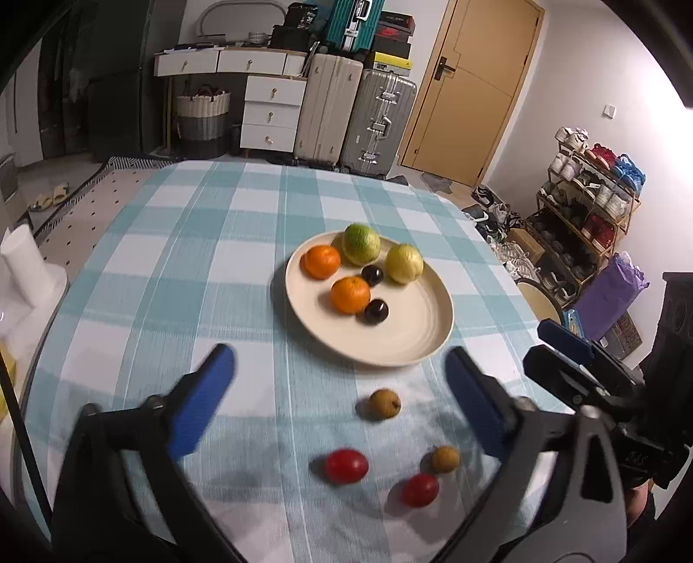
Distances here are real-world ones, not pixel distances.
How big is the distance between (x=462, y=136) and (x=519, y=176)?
0.700m

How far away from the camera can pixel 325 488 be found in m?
0.174

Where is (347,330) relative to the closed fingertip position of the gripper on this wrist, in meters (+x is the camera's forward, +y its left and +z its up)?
(0.173, -0.008, -0.033)

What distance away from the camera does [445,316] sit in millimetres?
333

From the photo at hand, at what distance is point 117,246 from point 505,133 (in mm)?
3132

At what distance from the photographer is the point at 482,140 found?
223.8 cm

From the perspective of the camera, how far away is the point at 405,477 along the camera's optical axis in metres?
0.191

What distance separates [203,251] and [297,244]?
141 millimetres

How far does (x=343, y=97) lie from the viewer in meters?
1.485

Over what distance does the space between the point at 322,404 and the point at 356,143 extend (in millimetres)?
1812

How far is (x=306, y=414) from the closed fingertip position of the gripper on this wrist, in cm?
14.0

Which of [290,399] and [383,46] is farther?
[383,46]

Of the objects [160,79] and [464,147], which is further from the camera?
[464,147]

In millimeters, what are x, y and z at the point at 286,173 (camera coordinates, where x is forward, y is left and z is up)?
(569, 123, 224)

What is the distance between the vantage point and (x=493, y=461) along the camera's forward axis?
0.688 ft

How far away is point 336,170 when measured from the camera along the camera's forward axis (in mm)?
1852

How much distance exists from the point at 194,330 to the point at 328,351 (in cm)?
15.0

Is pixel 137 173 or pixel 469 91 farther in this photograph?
pixel 469 91

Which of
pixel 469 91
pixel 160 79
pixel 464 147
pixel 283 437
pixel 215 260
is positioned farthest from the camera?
pixel 464 147

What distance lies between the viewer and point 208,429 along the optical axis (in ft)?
0.614

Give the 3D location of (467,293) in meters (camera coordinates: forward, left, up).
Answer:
(0.413, -0.215, -0.036)

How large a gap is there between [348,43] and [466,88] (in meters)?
1.300

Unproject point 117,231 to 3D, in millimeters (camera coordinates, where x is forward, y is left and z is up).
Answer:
(319, 365, 67)

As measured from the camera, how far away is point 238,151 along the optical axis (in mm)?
1753

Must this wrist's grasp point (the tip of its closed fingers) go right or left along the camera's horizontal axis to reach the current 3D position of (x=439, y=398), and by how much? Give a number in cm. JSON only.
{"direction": "right", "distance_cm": 11.3}

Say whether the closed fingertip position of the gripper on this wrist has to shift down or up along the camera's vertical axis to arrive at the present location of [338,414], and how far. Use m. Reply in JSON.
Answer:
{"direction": "down", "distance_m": 0.102}

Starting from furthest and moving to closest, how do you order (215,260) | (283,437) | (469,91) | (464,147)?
(464,147), (469,91), (215,260), (283,437)
